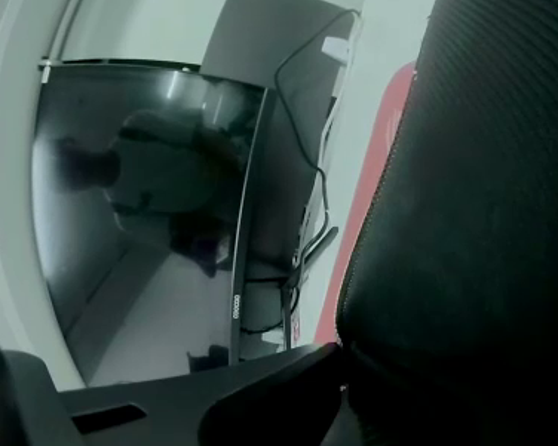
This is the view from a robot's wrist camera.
In the real scene, the surface at x=190, y=331 and the surface at x=226, y=240 are separated by 7.1 inches, point to point.
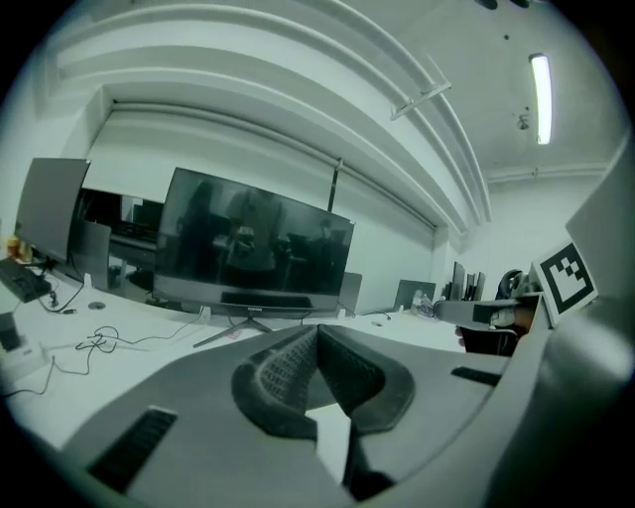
In the real scene, the surface at x=413, y=173 and the surface at x=267, y=246 are separated by 59.8 inches, point to point.
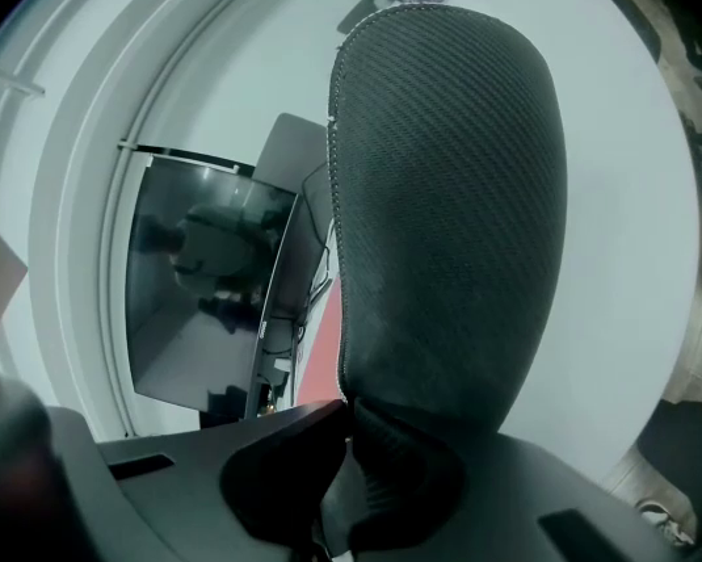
In the real scene, the surface at x=173, y=395 and the surface at x=307, y=137 are separated by 32.1 inches, point to point.
